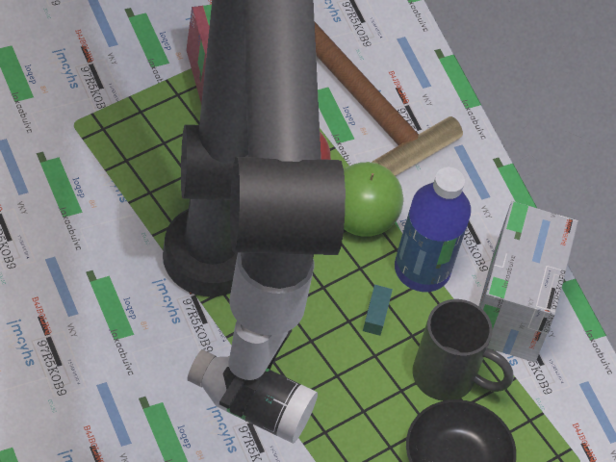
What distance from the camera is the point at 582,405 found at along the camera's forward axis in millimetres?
2356

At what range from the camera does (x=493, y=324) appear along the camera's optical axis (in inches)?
92.15

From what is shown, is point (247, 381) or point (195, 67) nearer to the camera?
point (247, 381)

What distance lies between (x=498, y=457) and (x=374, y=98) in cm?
44.7

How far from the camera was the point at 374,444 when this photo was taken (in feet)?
7.55

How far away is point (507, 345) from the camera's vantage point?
2.36 metres

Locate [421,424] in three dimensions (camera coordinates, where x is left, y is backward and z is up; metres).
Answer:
(-0.114, -2.298, -0.196)

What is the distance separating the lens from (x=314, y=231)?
5.641 ft

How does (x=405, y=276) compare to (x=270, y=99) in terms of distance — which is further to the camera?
(x=405, y=276)

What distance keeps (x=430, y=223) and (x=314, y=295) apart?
160 mm

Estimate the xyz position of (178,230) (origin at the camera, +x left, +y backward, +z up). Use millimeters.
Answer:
(135, -2370, 1)

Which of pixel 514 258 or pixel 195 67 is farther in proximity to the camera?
pixel 195 67

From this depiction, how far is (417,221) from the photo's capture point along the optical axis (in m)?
2.32

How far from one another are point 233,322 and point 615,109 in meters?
1.35

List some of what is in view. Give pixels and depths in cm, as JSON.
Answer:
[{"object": "bottle", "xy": [433, 232], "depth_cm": 231.5}, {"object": "hammer", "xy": [385, 113], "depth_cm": 250.2}]

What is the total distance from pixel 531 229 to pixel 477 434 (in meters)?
0.22

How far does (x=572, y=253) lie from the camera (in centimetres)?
339.0

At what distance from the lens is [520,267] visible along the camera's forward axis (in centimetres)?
232.3
